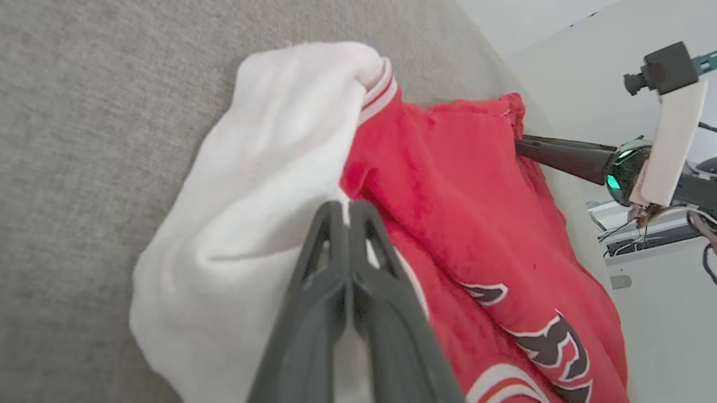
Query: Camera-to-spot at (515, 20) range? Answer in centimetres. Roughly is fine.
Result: 71 cm.
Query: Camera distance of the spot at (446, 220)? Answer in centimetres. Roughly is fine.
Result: 20 cm from the camera.
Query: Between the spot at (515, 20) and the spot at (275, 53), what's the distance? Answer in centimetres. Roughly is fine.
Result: approx 69 cm
